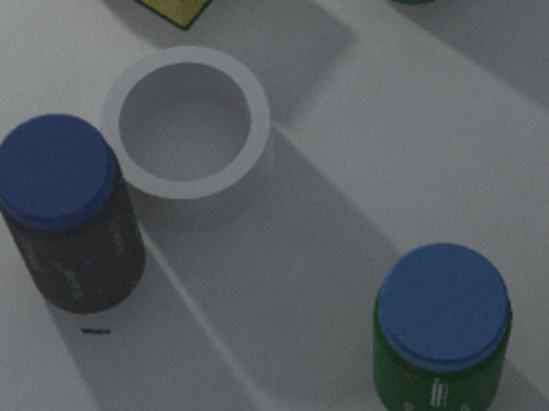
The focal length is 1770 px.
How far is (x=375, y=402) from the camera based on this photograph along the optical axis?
990 millimetres

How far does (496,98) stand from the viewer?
1.062 m

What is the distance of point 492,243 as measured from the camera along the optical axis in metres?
1.025

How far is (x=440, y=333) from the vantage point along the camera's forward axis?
34.66 inches

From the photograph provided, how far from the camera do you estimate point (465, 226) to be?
103.0 cm

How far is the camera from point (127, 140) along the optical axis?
3.437 ft

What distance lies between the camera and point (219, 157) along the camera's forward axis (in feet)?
3.462

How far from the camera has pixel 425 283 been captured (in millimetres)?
891

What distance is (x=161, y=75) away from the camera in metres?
1.035
